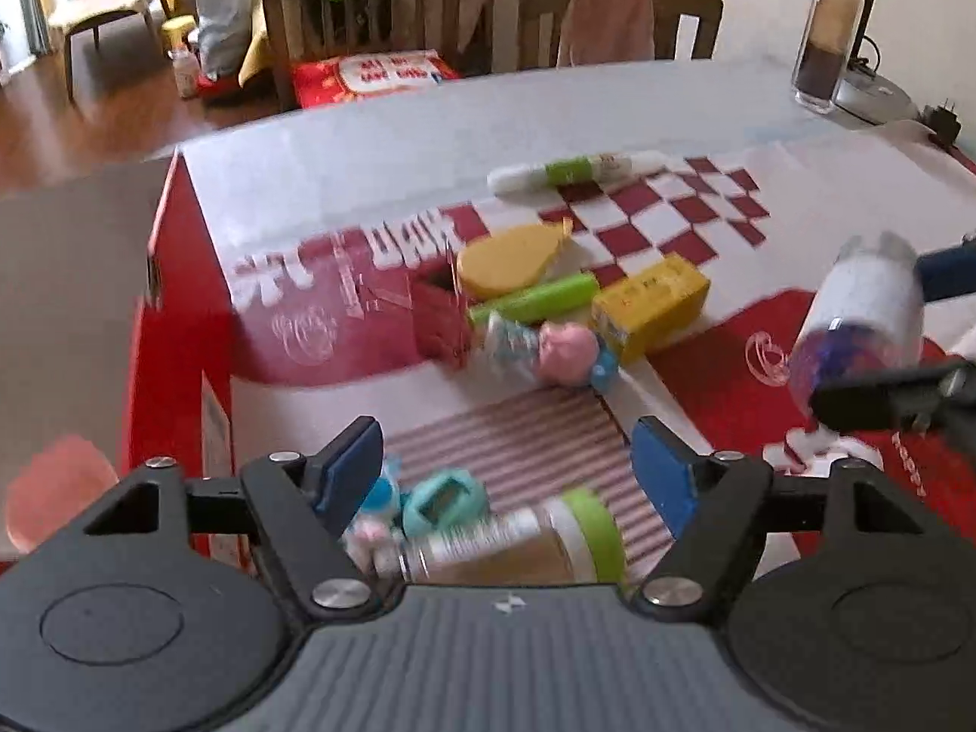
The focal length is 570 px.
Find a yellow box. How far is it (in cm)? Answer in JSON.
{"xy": [658, 301], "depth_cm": 29.6}
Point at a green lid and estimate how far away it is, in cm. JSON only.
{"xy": [599, 529], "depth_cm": 18.8}
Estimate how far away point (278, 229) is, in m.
0.371
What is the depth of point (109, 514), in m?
0.068
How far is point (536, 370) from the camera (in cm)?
27.4
